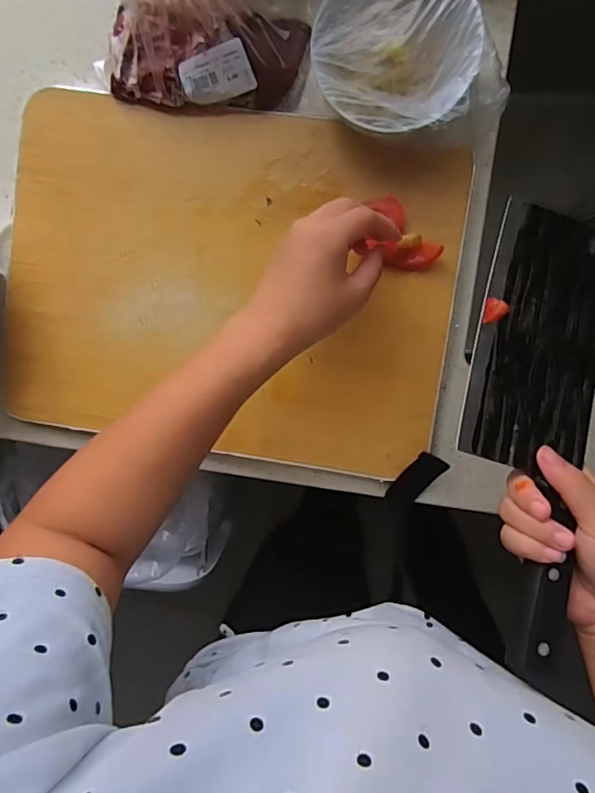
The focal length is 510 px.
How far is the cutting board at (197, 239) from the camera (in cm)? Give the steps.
Edges: (11, 236), (453, 307)
True span ≈ 39.2 cm
Apparent span = sqrt((453 - 11)^2 + (307 - 236)^2) = 448 px
Distance = focal length * true span / apparent span = 510 * 39.2 / 448 = 44.6 cm
